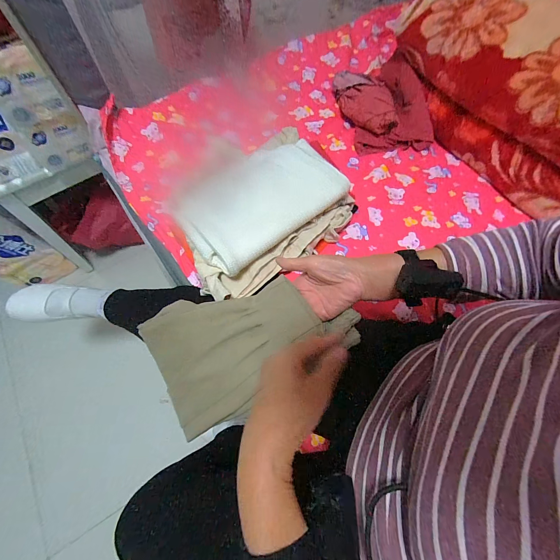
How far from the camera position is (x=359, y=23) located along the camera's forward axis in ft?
2.84

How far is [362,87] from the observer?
2.398ft

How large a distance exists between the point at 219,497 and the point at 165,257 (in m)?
0.46

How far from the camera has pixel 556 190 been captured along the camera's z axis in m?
0.55

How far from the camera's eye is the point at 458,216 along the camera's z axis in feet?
2.05

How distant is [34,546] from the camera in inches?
29.58

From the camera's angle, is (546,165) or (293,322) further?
(546,165)

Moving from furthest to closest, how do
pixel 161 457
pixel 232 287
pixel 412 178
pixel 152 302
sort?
pixel 161 457 → pixel 412 178 → pixel 152 302 → pixel 232 287

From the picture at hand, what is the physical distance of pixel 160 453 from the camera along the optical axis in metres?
1.01

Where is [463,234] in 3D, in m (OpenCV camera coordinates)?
(0.402, -0.100, 0.603)

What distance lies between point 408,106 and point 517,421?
74.3 cm

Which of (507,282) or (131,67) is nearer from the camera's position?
(507,282)

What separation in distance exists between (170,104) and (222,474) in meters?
0.87

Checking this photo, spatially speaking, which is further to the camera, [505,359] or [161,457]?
[161,457]

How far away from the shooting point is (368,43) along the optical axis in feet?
2.85

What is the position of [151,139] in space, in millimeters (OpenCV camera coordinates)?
(-320, -350, 687)

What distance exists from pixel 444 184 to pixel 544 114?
0.20 metres

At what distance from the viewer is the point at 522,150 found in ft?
1.83

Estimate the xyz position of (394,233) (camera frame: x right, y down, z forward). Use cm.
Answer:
(24.8, -10.0, 59.8)

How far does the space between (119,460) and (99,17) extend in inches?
51.12

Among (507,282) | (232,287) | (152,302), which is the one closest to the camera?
(507,282)

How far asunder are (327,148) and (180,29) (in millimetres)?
478

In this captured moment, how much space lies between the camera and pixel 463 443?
20.5 centimetres
